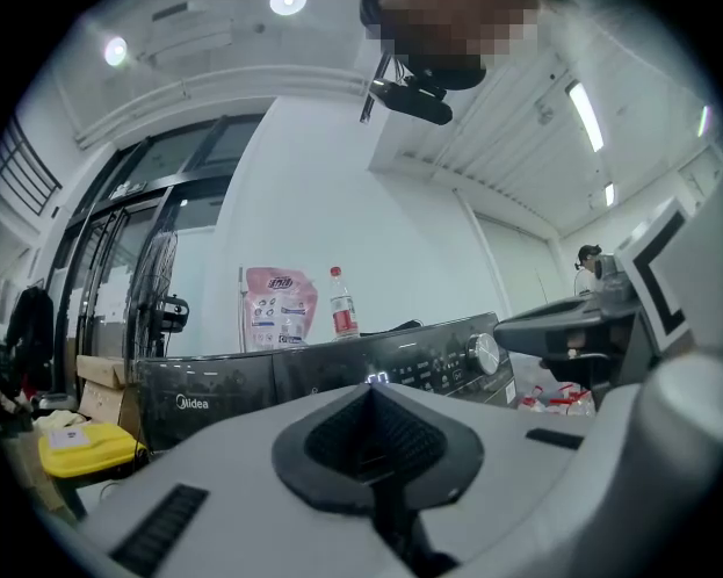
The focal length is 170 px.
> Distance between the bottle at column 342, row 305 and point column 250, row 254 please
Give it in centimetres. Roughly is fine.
Best guess: 80 cm.
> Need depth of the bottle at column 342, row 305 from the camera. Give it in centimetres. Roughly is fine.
Roughly 46 cm.
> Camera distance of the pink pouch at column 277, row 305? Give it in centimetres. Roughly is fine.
45 cm from the camera.
